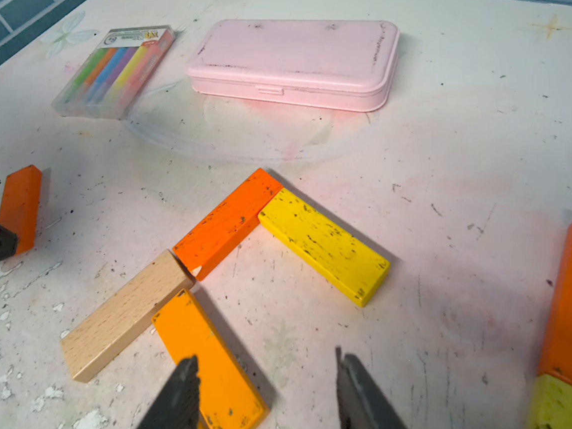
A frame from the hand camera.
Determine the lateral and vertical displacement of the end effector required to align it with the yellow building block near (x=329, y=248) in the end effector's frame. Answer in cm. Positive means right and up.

[+4.4, -4.8]

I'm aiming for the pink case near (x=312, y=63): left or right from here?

right

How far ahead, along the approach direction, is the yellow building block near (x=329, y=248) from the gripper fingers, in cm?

11.5

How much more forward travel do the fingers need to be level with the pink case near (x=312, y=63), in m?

0.250

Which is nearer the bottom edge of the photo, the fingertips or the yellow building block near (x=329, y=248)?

the fingertips

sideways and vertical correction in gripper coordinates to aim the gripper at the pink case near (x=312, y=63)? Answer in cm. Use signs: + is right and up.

[+4.5, +3.9]

